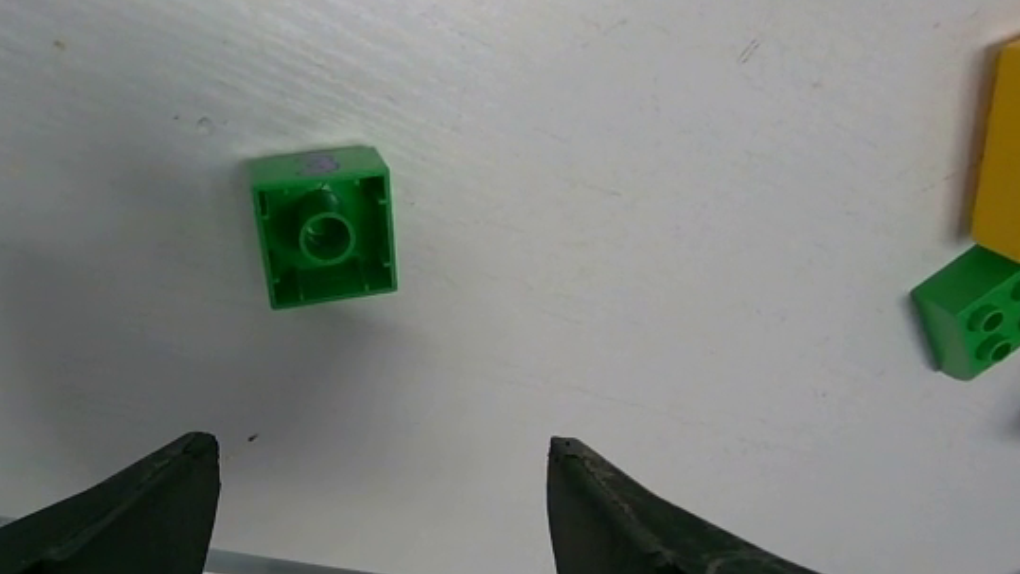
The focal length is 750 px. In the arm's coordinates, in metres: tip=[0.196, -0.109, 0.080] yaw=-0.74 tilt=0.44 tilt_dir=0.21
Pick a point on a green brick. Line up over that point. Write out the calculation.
Green brick: pixel (320, 201)
Spot straight below the gripper: (321, 305)
Offset right in the image ≈ -0.002 m
Offset up in the image ≈ 0.036 m
Image right, in the arm's axes = (cos(yaw), sin(yaw)) = (cos(-0.74), sin(-0.74)) = (0.738, -0.674)
Image up, in the arm's axes = (-sin(yaw), cos(yaw)) = (0.674, 0.738)
Move = offset right × image right + offset up × image up = -0.002 × (0.738, -0.674) + 0.036 × (0.674, 0.738) = (0.023, 0.028) m
New position = tip + move = (0.196, -0.109) + (0.023, 0.028) = (0.219, -0.081) m
Length of the move = √(0.023² + 0.028²) = 0.036 m
Lined up to begin with (within 0.02 m)? 0.036 ≥ 0.02, so no
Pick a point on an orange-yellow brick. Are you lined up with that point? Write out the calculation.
Orange-yellow brick: pixel (998, 218)
Spot straight below the gripper: (321, 305)
Offset right in the image ≈ 0.212 m
Offset up in the image ≈ 0.012 m
Image right, in the arm's axes = (cos(yaw), sin(yaw)) = (cos(-0.74), sin(-0.74)) = (0.738, -0.674)
Image up, in the arm's axes = (-sin(yaw), cos(yaw)) = (0.674, 0.738)
Move = offset right × image right + offset up × image up = 0.212 × (0.738, -0.674) + 0.012 × (0.674, 0.738) = (0.165, -0.134) m
New position = tip + move = (0.196, -0.109) + (0.165, -0.134) = (0.361, -0.243) m
Length of the move = √(0.165² + (-0.134)²) = 0.213 m
Lined up (within 0.02 m)? 0.213 ≥ 0.02, so no
